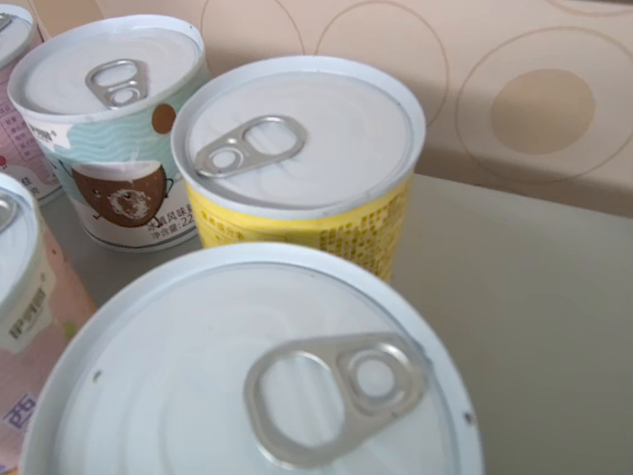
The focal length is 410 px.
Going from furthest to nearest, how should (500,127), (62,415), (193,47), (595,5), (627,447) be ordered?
(500,127) → (595,5) → (193,47) → (627,447) → (62,415)

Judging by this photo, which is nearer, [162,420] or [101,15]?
[162,420]

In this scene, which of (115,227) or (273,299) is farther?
(115,227)

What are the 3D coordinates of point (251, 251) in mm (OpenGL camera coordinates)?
(-15, -3, -91)

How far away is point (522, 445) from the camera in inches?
5.01

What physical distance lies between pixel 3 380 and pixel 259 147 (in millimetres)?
87

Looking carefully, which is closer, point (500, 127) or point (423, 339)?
point (423, 339)

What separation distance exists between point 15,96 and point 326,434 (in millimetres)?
154

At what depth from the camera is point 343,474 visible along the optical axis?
2.41 inches

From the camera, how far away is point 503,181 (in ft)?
1.109

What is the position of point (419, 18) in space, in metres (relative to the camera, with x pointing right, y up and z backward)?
(0.065, 0.132, -0.289)

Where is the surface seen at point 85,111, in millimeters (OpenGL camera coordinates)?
(-80, 40, -135)

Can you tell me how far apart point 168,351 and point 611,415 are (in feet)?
0.443

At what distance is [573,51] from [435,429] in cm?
27.0

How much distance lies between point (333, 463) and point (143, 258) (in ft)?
0.445

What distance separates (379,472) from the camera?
0.062 metres

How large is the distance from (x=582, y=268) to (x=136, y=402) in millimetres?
169

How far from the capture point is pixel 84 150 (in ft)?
0.446

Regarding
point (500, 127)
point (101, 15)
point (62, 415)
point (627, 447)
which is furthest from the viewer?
point (101, 15)

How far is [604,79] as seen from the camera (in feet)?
0.887

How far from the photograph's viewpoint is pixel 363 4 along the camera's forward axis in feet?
0.976

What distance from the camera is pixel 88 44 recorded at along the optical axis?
6.48 inches

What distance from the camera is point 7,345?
0.085 meters
